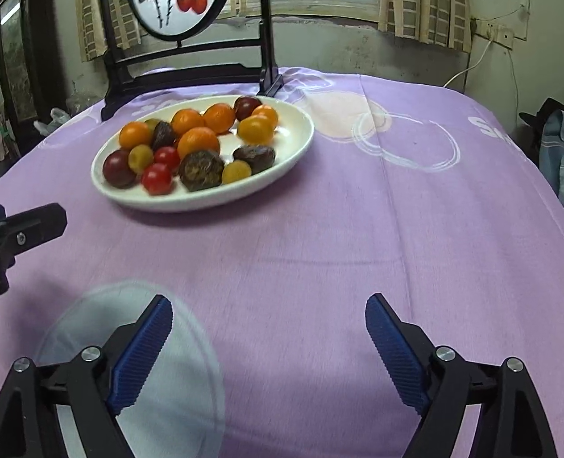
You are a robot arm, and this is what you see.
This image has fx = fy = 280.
Estimate depth: the spot at pixel (198, 176).
1: 4.1 inches
2: 19.9 inches
3: 9.1 inches
3
Report the point-to-point distance between the spot at pixel (213, 84) and the spot at pixel (50, 299).
1: 103.7 inches
2: 57.2 inches
3: 31.6 inches
4: 17.4 inches
4
Say which is nearer to the lens: the spot at pixel (322, 309) or the spot at pixel (213, 84).
1: the spot at pixel (322, 309)
2: the spot at pixel (213, 84)
1
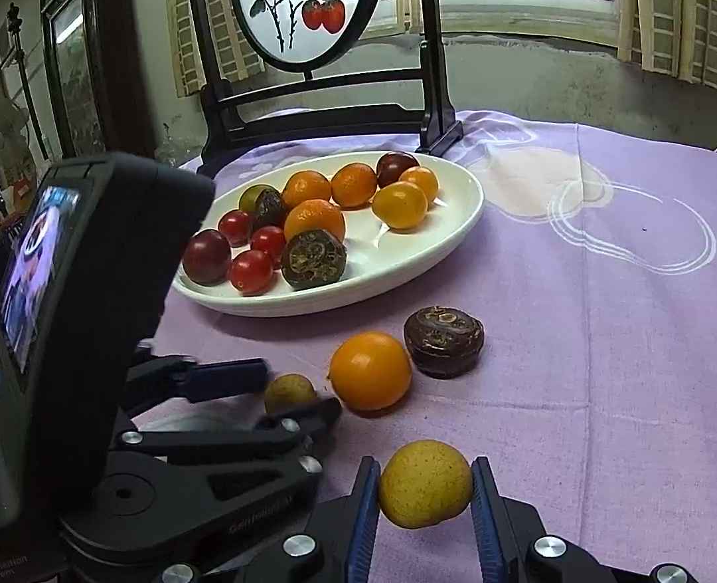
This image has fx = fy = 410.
Estimate depth: the spot at pixel (228, 124).
1: 7.7 inches
2: 13.4 inches
3: 23.6 inches
3
Report the point-to-point distance between the spot at pixel (535, 244) and the spot at pixel (474, 367).
1: 5.0 inches
2: 2.5 inches
3: 1.3 inches
4: 10.1 inches
1
Say which is nearer to the lens: the spot at pixel (135, 525) or the spot at pixel (620, 250).
1: the spot at pixel (135, 525)
2: the spot at pixel (620, 250)
1
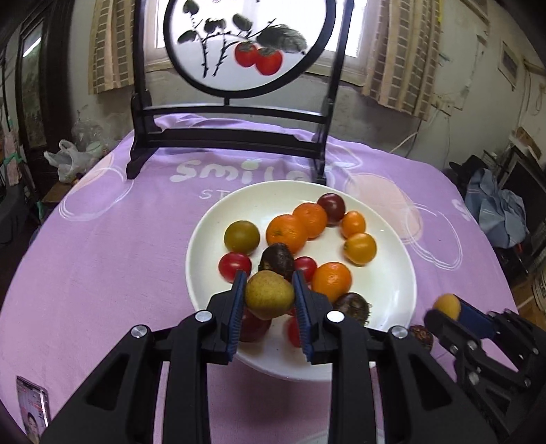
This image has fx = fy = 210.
Estimate depth: the spot at pixel (125, 278).
1: 7.7 inches
2: 4.6 inches
3: 2.8 inches
1
Report the point-to-point distance between the spot at pixel (383, 350) and the spot at pixel (125, 278).
1: 9.8 inches
2: 18.3 inches
1
Say which is nearer to the lens: the spot at pixel (372, 343) or the spot at pixel (267, 254).
1: the spot at pixel (267, 254)
2: the spot at pixel (372, 343)
2
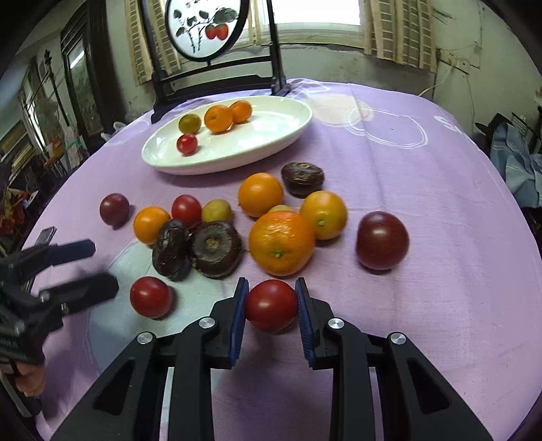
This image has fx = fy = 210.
Estimate depth: the spot at pixel (288, 101).
1: 84.0 inches
2: 44.0 inches
3: 12.1 inches
4: 23.0 inches
3
Report the point-to-point distance between the spot at pixel (410, 90) and the spot at pixel (288, 101).
1: 35.6 inches
2: 50.0 inches
1
Say which is nearer to the lens: the spot at pixel (283, 222) or the spot at pixel (316, 116).
1: the spot at pixel (283, 222)
2: the spot at pixel (316, 116)
1
